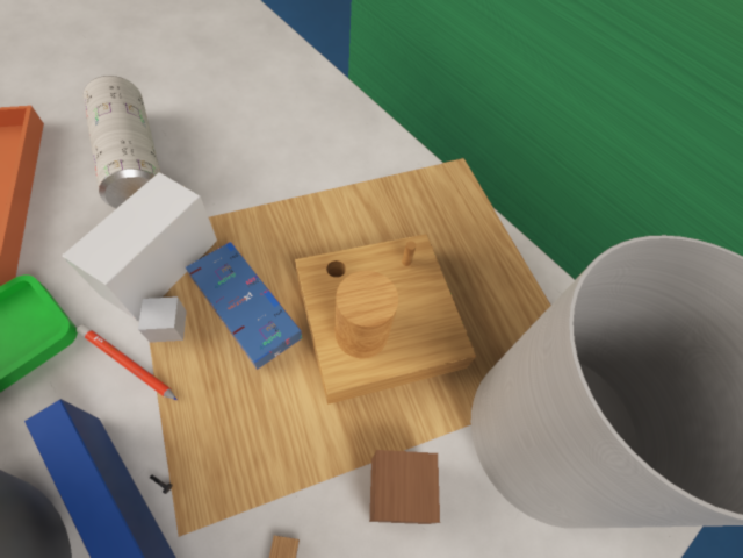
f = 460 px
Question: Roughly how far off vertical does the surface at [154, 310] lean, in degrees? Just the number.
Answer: 90

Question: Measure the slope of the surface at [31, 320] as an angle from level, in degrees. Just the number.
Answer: 0

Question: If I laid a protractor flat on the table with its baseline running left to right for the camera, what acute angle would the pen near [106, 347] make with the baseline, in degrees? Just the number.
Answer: 33

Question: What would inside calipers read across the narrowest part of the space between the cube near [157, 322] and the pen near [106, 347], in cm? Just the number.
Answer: 1.8

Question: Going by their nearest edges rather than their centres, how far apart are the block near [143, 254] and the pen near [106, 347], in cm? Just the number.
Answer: 2.5

